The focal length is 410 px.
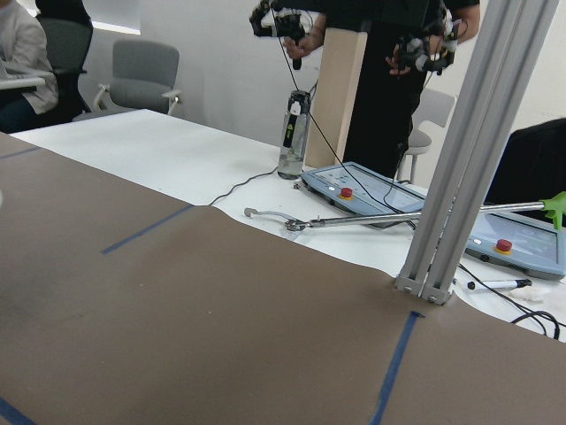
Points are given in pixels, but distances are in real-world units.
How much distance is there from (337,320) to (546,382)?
236mm

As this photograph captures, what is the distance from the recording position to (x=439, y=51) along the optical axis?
3.963ft

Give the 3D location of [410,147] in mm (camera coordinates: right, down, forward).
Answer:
(554, -278, 1788)

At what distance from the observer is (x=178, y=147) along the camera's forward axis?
126.8cm

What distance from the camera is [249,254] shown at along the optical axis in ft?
1.964

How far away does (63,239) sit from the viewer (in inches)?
22.60

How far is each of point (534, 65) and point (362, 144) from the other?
111.2cm

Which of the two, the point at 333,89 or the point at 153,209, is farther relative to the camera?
the point at 333,89

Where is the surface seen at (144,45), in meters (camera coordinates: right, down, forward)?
(-0.864, -1.025, 2.532)

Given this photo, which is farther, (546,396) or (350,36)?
(350,36)

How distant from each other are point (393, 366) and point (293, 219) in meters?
0.499

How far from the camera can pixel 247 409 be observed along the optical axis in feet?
1.218

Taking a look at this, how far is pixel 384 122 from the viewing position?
1458 mm

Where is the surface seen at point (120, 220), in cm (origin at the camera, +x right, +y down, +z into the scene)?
(-25.6, 1.4, 64.0)

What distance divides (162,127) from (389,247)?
0.939 metres

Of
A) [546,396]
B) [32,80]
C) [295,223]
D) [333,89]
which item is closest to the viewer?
[546,396]

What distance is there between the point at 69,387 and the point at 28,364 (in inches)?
2.03

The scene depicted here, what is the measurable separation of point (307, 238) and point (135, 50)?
222.3cm

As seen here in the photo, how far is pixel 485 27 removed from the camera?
405mm

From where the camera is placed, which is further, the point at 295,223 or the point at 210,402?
the point at 295,223

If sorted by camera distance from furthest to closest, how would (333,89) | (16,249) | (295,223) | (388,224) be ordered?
(333,89) > (388,224) > (295,223) > (16,249)

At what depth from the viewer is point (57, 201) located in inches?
26.23

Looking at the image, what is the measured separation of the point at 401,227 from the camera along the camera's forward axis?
958 mm
